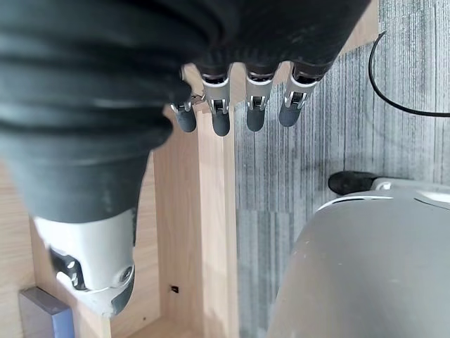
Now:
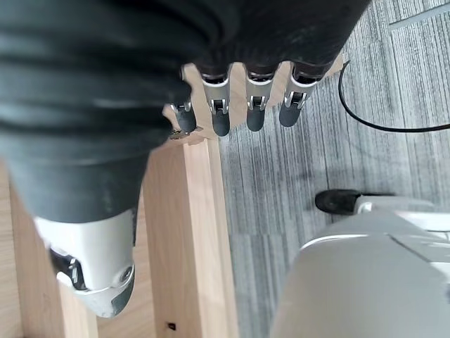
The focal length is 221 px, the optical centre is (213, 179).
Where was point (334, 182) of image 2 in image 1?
[351, 164]
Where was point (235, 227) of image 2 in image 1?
[242, 202]
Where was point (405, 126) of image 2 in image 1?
[436, 109]
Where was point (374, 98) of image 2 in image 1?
[407, 75]
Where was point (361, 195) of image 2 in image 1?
[379, 178]
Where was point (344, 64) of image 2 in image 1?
[379, 34]
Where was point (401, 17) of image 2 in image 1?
out of view
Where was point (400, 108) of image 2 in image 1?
[433, 89]
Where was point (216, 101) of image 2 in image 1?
on the gripper
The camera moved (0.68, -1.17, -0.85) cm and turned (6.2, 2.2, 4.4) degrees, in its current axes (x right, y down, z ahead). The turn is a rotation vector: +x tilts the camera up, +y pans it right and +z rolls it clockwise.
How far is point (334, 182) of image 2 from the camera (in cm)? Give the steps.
Same point in image 1: (351, 164)
Lens distortion: small
Without the rotation = (351, 164) rotated by (-6.2, -2.2, -4.4) degrees = (338, 178)
Parallax in x = 338 - 334 = 4 px, too small to triangulate
Depth: about 59.1 cm
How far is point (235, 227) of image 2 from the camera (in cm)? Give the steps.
Same point in image 1: (242, 202)
Lens distortion: small
Without the rotation = (242, 202) rotated by (-6.2, -2.2, -4.4) degrees = (236, 224)
Parallax in y = 224 - 227 = -3 px, too small to triangulate
Depth: about 75.7 cm
